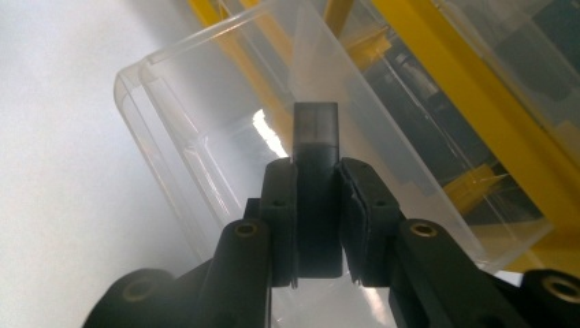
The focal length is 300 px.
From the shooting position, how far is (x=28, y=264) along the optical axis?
0.849ft

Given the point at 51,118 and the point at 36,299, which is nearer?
the point at 36,299

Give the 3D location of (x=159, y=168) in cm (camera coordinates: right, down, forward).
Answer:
(-12.6, 0.5, 28.8)

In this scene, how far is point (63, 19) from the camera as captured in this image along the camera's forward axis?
1.045 ft

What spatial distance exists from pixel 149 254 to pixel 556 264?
279 mm

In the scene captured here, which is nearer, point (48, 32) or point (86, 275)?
point (86, 275)

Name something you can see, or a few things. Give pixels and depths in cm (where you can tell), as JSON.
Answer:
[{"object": "small dark block", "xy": [315, 170]}, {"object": "middle-row drawer", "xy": [226, 137], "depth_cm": 30.1}]

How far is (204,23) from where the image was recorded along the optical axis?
0.324 metres

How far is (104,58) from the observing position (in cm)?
31.2

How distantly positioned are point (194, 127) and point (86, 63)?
13.6 cm

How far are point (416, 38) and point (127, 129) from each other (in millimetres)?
283

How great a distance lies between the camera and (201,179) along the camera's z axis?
28.9 centimetres

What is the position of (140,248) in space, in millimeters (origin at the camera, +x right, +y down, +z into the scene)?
(-136, 77, 270)

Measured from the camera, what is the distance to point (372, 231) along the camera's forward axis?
71mm

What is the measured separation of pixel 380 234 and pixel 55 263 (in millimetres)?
306

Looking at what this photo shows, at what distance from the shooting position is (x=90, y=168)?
0.927ft

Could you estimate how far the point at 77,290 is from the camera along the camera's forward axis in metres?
0.257
